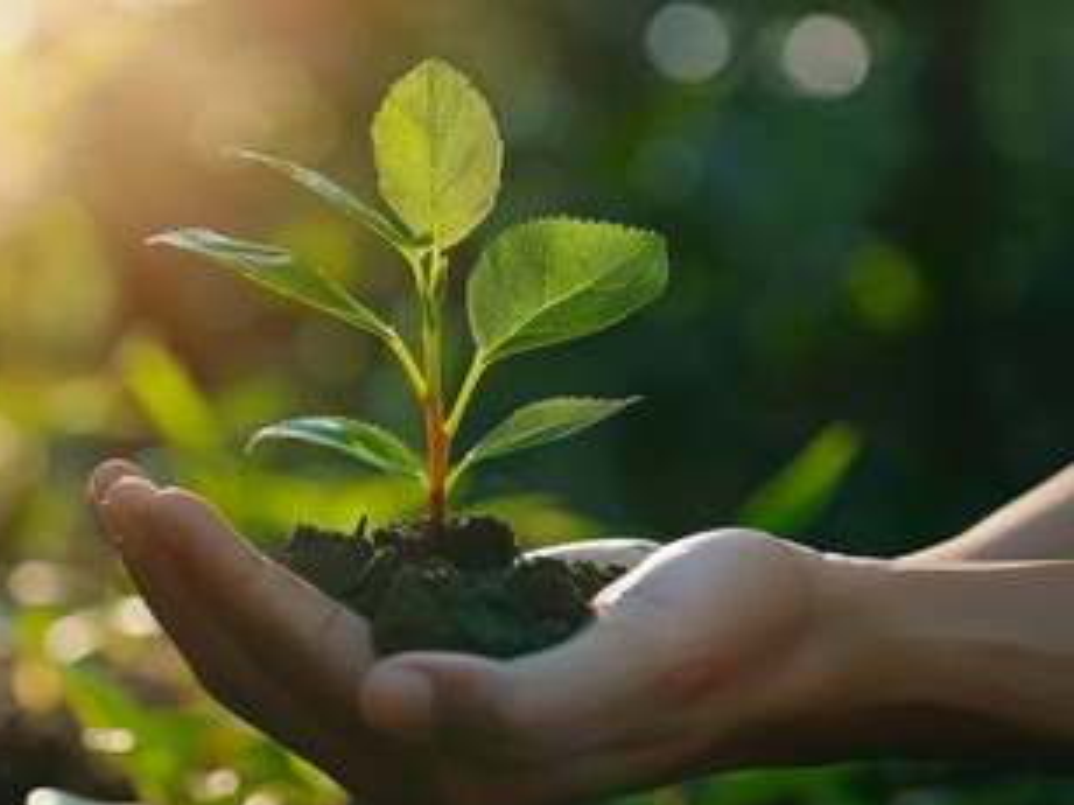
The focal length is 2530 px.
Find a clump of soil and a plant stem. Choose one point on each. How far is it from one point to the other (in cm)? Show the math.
Clump of soil: at (449, 586), depth ≈ 55.8 cm
Plant stem: at (435, 400), depth ≈ 60.9 cm
Difference across the image ≈ 4.1 cm
Depth difference = 60.9 − 55.8 = 5.1 cm
Distance = √(difference across the image² + depth difference²) = √(4.1² + 5.1²) = 6.5 cm
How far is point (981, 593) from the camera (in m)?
0.625
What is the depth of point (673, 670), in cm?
54.7
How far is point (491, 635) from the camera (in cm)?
54.9
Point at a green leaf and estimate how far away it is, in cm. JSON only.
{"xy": [278, 274], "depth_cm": 57.8}
